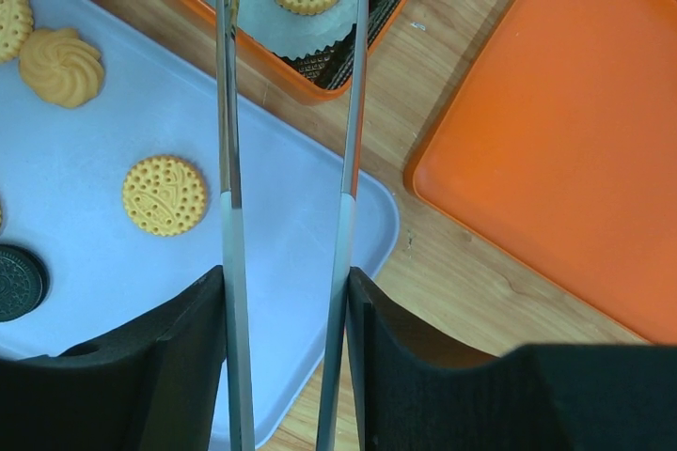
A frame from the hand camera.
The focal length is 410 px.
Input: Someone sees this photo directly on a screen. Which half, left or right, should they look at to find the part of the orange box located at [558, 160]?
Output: right
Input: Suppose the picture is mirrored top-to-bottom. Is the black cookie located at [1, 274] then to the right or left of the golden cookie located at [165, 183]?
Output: left
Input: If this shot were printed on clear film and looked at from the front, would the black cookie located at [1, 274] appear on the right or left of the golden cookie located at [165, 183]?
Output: left
